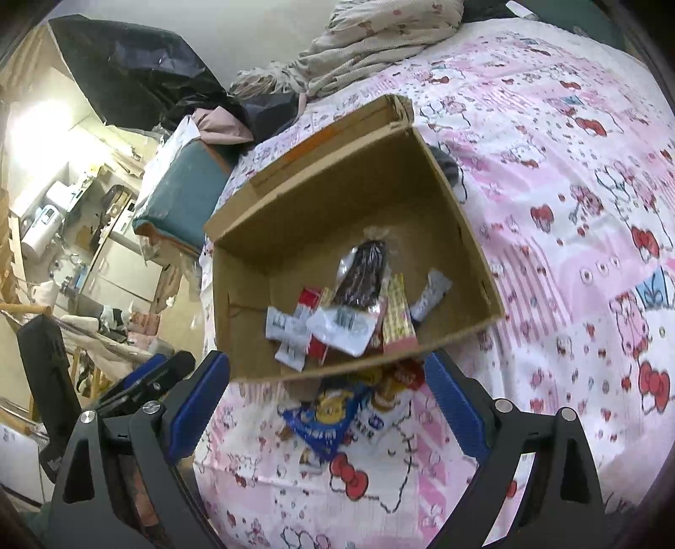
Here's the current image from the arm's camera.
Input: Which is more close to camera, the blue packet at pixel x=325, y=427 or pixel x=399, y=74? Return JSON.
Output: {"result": "blue packet at pixel x=325, y=427"}
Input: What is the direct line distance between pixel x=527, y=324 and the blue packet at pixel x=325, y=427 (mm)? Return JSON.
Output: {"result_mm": 217}
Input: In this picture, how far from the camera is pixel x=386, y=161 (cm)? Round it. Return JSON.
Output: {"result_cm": 24}
